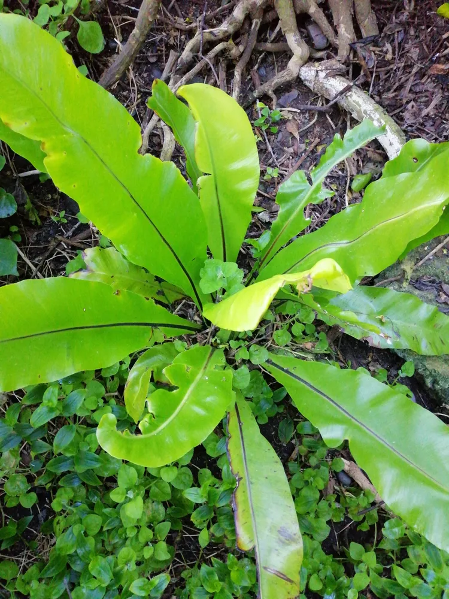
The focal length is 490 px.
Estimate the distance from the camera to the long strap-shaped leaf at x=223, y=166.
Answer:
About 29.4 inches.
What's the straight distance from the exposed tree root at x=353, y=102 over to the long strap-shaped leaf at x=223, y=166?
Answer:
About 17.4 inches.
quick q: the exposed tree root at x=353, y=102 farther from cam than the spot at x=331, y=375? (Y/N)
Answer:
Y
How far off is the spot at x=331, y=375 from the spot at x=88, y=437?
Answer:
Estimated: 15.4 inches.
